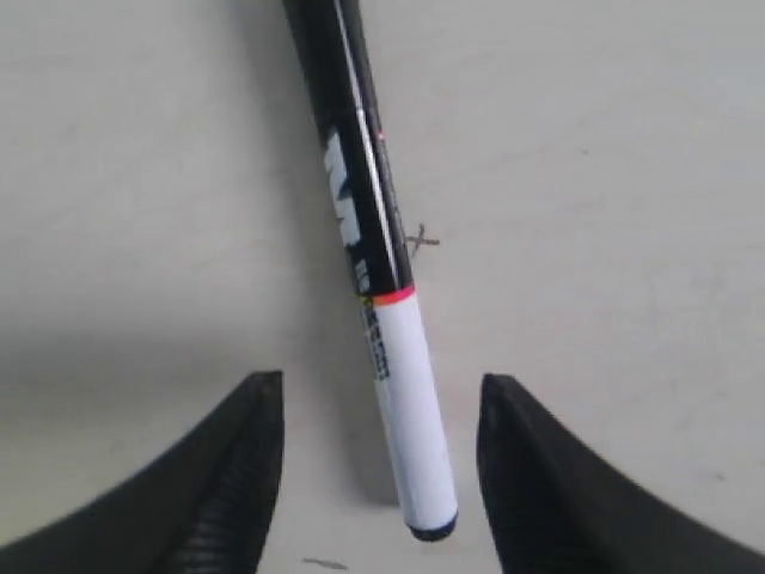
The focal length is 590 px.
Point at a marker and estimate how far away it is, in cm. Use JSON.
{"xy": [328, 32], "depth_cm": 12.6}
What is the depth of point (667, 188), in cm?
13.8
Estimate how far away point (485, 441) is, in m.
0.112
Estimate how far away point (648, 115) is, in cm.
13.4
